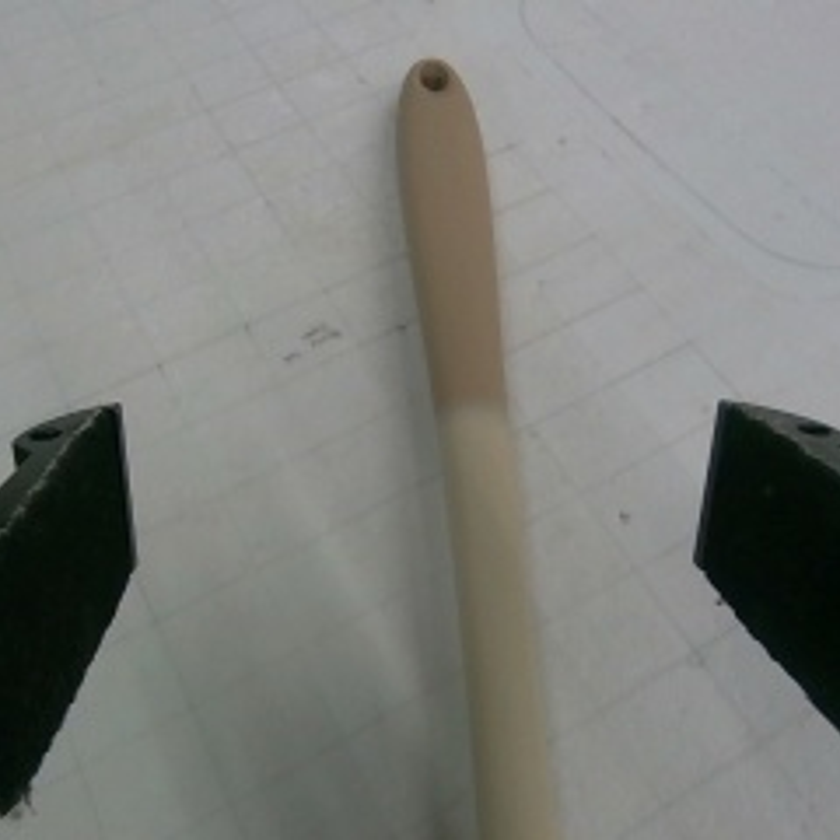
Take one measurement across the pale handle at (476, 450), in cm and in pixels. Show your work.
Physical span ~ 1.6 cm
Edges: (441, 455), (511, 447)
Span in pixels = sqrt((511 - 441)**2 + (455 - 447)**2) = 70 px
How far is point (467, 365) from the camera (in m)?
0.18
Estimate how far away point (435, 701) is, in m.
0.15
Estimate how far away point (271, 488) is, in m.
0.17
